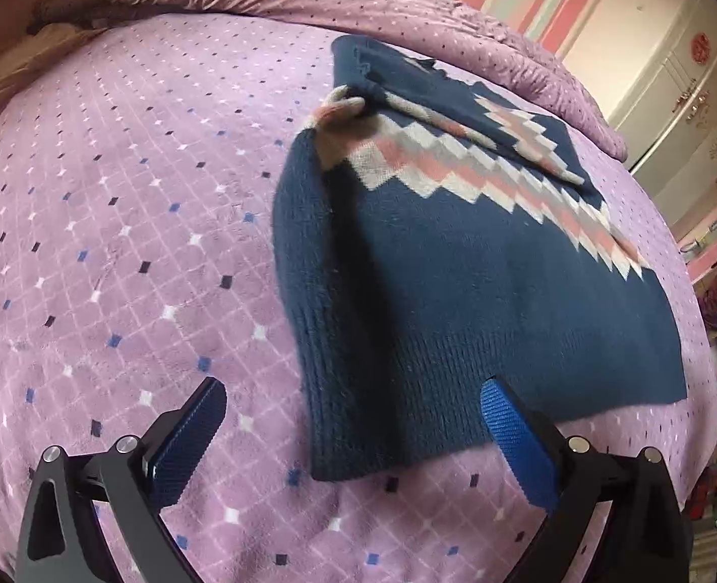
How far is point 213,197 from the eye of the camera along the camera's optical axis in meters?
0.20

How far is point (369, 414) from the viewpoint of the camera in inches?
5.23

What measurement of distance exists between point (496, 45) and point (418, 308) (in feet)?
2.87

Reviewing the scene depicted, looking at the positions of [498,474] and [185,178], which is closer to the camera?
[498,474]

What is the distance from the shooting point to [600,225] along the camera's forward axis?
0.37 metres

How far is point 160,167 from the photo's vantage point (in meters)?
0.20

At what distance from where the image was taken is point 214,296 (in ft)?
0.52

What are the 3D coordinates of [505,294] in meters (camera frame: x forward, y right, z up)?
(0.202, 0.103, -0.002)

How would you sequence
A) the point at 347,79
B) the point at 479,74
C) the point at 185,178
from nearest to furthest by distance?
the point at 185,178 < the point at 347,79 < the point at 479,74

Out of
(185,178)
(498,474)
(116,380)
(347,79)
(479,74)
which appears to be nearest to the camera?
(116,380)

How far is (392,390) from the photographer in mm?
152

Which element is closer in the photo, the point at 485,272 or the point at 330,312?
the point at 330,312

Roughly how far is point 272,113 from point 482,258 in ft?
0.81

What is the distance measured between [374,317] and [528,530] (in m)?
0.19

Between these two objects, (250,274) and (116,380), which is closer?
(116,380)

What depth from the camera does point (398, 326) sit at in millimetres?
172

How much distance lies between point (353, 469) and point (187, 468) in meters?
0.07

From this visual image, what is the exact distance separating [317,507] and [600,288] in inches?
13.64

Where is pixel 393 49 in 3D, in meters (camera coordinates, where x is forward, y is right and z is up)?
(0.373, 0.056, 0.372)

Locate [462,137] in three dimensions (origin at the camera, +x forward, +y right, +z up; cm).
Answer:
(34.4, 13.2, 19.3)

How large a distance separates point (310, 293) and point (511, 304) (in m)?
0.14

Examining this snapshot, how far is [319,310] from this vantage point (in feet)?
0.44

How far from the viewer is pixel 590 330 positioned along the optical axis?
0.23 m
